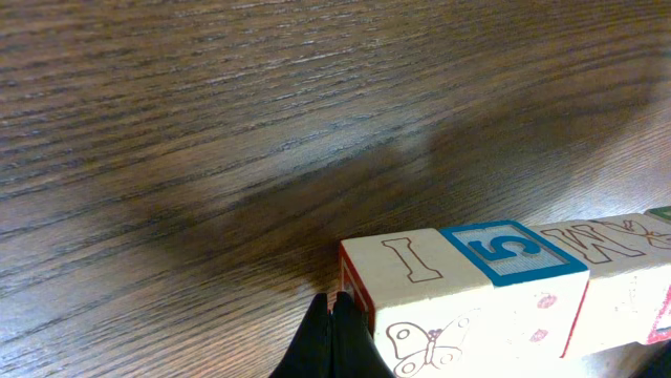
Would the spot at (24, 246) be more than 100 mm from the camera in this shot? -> No.
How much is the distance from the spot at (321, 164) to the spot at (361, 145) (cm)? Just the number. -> 1.3
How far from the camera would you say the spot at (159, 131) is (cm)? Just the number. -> 6.9
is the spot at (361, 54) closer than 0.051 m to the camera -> No.
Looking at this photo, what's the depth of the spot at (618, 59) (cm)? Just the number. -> 14.1
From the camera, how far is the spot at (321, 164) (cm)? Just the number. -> 9.0
